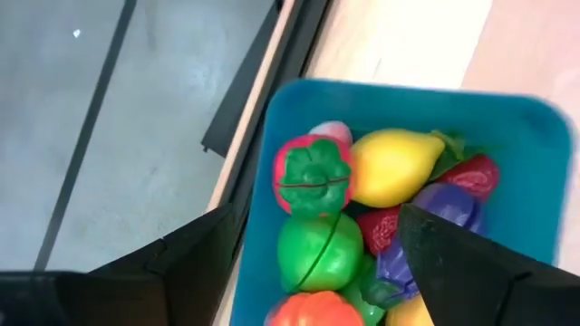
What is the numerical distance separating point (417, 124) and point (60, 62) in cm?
193.0

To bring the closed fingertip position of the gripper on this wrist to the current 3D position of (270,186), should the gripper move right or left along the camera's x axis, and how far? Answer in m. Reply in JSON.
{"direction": "left", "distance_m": 0.022}

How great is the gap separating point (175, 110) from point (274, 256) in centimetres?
125.6

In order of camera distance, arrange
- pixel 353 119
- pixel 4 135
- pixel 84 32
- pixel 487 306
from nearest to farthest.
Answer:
pixel 487 306, pixel 353 119, pixel 84 32, pixel 4 135

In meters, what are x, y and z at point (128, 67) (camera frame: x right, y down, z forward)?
(-0.777, -0.466, 1.374)

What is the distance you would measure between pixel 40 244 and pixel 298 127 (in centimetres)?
185.4

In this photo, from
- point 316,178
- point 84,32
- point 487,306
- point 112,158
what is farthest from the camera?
point 84,32

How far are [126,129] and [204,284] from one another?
1.489 metres

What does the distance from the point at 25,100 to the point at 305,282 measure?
80.81 inches

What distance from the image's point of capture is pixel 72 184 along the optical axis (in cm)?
141.9

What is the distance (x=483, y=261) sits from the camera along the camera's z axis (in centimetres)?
6.4

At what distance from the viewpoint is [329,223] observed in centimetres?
15.1

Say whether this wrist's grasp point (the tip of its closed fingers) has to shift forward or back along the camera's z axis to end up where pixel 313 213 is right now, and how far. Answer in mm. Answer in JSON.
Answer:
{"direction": "forward", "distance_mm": 34}

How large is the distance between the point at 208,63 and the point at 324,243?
1.248 metres

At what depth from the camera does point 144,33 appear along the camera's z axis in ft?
4.461

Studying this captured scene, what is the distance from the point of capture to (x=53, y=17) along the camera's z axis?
154.5cm

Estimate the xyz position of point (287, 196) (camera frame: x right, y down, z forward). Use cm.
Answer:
(-0.2, 1.5, 14.2)

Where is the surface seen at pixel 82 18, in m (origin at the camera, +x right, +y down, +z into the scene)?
(-1.079, -0.756, 1.486)

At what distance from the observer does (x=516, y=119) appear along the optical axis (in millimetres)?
123

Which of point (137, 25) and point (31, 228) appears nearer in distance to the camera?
point (137, 25)

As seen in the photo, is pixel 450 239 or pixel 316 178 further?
pixel 316 178

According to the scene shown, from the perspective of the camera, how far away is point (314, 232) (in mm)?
151

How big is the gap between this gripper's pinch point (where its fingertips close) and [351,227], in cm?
5.1

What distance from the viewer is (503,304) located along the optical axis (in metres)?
0.059

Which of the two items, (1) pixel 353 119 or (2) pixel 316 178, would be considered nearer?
(2) pixel 316 178

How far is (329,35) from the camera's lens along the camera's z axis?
8.25 inches

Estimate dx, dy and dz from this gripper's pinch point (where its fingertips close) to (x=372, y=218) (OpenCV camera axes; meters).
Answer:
(0.032, 0.009, 0.044)
